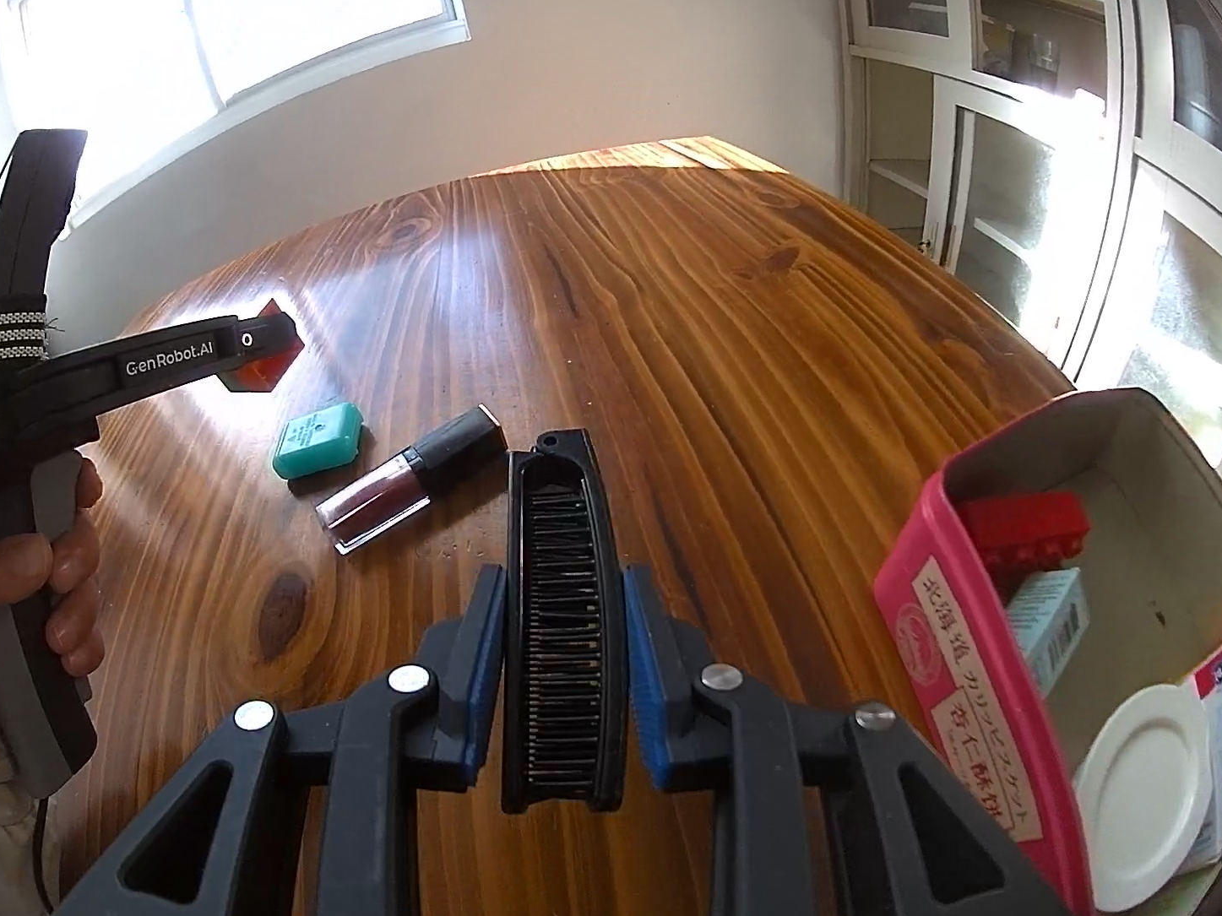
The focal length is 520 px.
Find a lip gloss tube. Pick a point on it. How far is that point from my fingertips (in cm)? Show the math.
Where the fingertips would meet: pixel (566, 590), depth ~ 12.9 cm
Lip gloss tube: pixel (395, 490), depth ~ 21.7 cm
Ahead = object depth - fingertip depth = 21.7 - 12.9 = 8.8 cm
Right of the fingertips ~ -7.3 cm
Down from the fingertips ~ -1.8 cm
Straight-line distance = sqrt(ahead**2 + right**2 + down**2) = sqrt(8.8**2 + (-7.3)**2 + (-1.8)**2) = 11.6 cm
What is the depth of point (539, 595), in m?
0.114
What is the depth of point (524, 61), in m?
0.939
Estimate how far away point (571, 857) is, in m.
0.118
